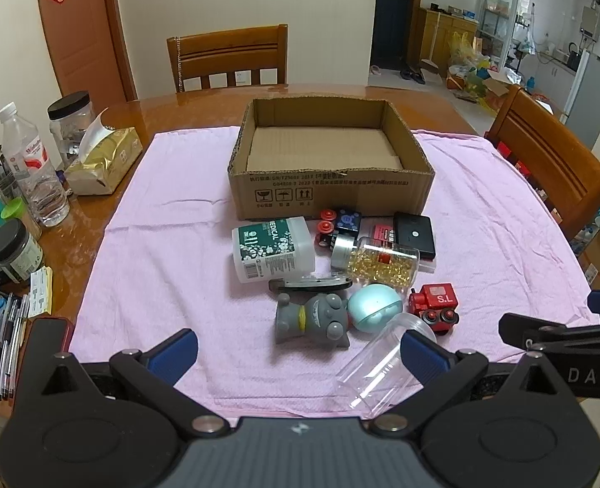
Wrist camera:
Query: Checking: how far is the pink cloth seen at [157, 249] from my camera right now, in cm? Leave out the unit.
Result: 36.8
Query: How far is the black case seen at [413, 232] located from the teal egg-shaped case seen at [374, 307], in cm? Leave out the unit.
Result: 12.5
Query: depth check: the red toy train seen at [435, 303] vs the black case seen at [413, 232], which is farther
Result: black case
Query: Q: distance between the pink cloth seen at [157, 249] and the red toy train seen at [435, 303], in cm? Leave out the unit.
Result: 33.3
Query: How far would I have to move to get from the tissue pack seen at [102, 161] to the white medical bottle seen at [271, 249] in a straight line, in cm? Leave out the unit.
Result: 34.4
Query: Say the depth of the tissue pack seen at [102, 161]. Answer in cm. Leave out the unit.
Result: 42.2
